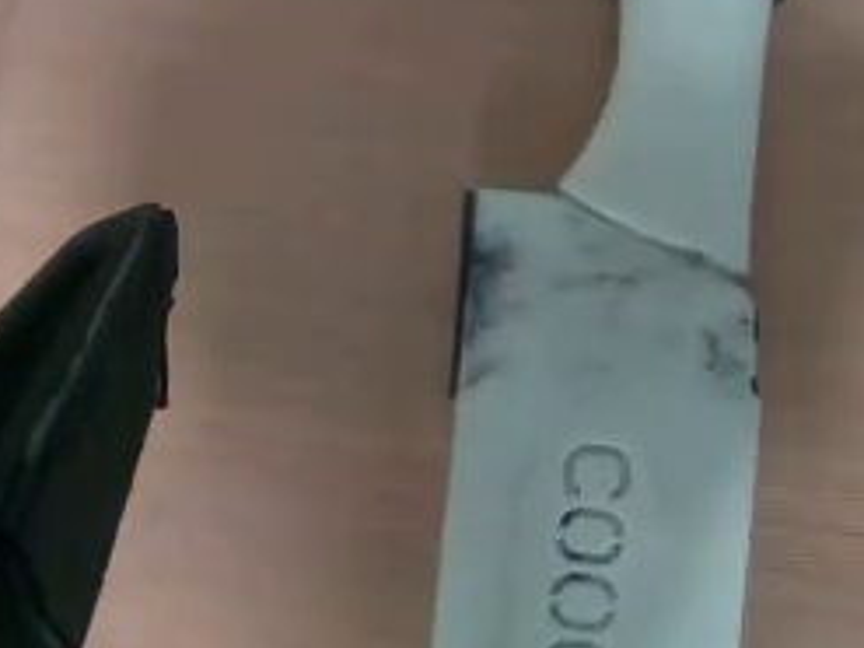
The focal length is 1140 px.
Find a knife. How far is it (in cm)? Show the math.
Location: (610, 331)
Endpoints: (467, 247), (746, 270)
Span in pixels = √((746 - 467)² + (270 - 247)²) = 280 px
Actual span ≈ 3.9 cm
Depth = focal length · actual span / span in pixels = 1140 · 3.9 / 280 = 15.9 cm
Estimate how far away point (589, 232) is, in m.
0.158
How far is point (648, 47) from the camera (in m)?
0.166
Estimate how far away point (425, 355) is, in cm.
17.6
